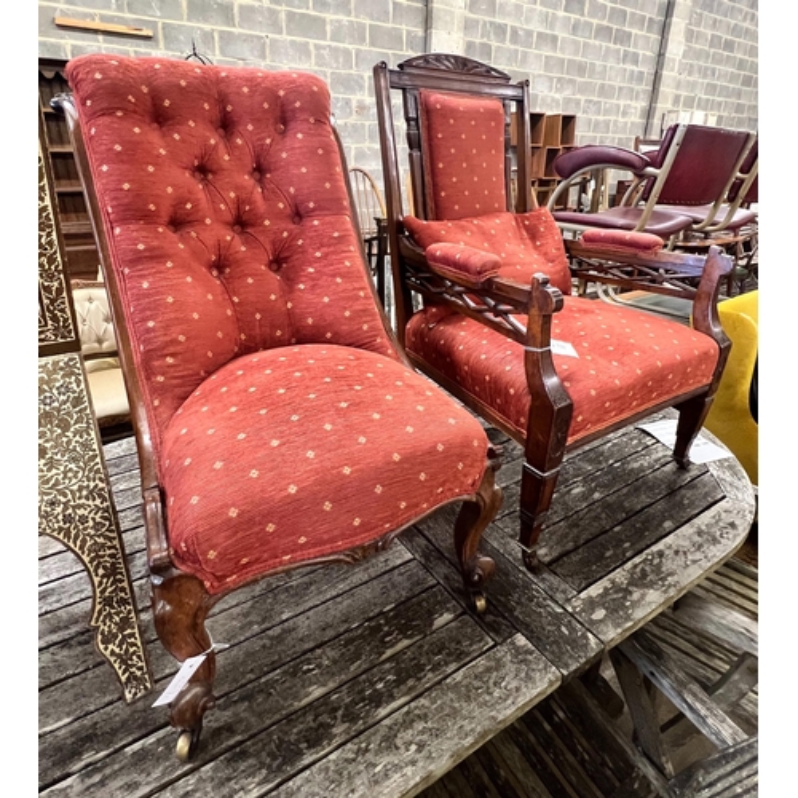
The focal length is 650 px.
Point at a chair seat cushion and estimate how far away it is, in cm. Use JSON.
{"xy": [307, 460], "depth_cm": 87.9}
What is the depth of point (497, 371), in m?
1.26
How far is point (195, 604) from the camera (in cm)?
85.6
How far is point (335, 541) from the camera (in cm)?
90.1
